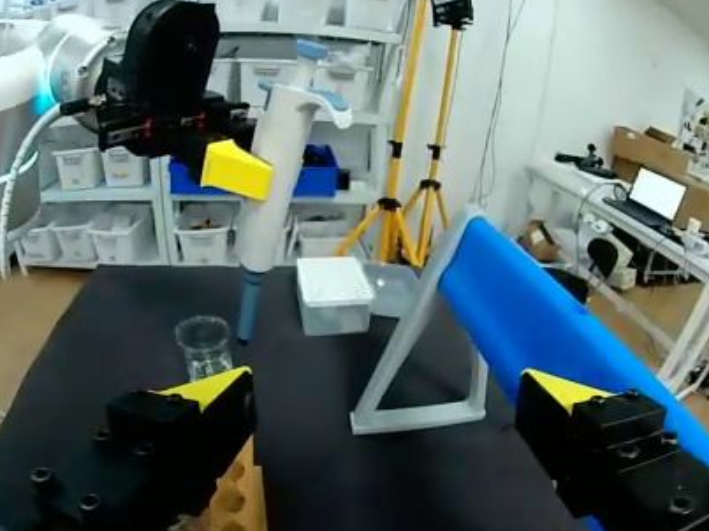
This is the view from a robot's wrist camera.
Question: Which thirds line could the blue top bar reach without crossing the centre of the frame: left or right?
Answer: Right

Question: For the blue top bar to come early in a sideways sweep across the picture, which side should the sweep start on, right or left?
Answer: Right

